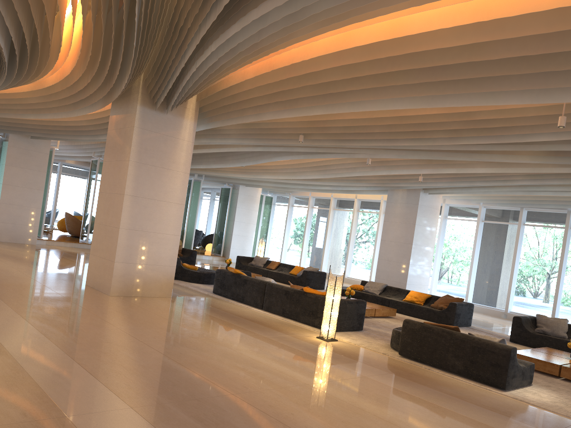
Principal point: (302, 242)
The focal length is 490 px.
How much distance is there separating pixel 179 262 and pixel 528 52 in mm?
9772

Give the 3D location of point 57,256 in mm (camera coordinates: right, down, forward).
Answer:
(-7134, 395, 14403)

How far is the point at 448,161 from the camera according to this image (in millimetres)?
10924

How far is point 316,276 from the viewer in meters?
15.5

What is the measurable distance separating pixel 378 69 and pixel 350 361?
3.83 m

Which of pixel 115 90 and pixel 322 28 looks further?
pixel 115 90

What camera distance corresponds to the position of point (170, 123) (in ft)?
31.1

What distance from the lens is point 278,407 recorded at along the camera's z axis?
453cm

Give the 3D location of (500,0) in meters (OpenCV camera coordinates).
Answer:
(1.89, -2.32, 4.73)

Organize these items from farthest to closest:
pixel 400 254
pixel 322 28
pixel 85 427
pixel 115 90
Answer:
pixel 400 254 → pixel 115 90 → pixel 322 28 → pixel 85 427

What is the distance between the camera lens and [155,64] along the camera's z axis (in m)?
7.97

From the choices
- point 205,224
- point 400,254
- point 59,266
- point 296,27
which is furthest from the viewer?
point 205,224

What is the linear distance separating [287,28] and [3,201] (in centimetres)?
1433

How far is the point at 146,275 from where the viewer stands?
9.47 metres

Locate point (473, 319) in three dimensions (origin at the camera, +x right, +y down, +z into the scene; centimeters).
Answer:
(484, 217, 1404)

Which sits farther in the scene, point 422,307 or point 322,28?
point 422,307

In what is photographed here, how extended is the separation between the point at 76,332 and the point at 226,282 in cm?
492

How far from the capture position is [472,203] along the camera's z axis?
1664cm

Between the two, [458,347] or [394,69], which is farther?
[458,347]

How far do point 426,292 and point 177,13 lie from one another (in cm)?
1253

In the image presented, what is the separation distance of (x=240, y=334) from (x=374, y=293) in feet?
22.7

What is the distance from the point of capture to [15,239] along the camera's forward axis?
1645 centimetres

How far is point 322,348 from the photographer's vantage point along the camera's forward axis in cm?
726
